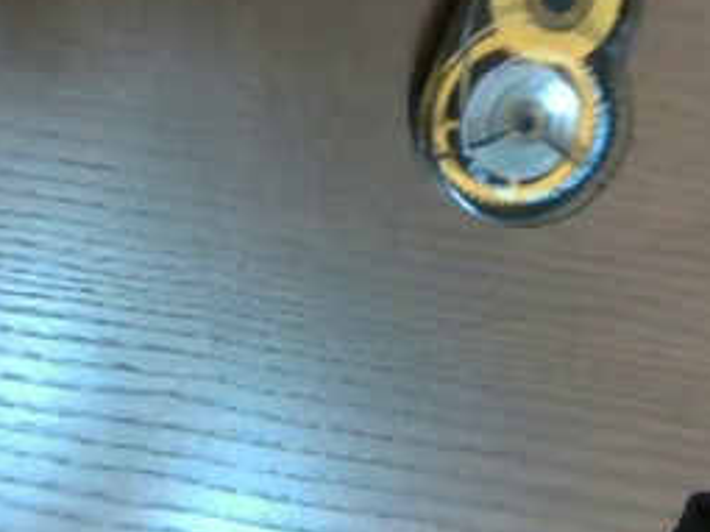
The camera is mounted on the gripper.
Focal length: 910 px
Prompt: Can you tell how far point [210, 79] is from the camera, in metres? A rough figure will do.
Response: 0.20 m.

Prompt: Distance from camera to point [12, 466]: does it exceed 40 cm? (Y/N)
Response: N.

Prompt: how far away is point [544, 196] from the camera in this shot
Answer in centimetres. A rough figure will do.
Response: 21 cm.

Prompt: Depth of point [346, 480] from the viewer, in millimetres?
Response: 234 mm.

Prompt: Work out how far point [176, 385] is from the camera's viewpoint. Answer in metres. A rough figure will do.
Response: 0.22 m.

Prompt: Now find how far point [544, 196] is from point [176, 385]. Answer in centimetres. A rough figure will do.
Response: 10 cm.

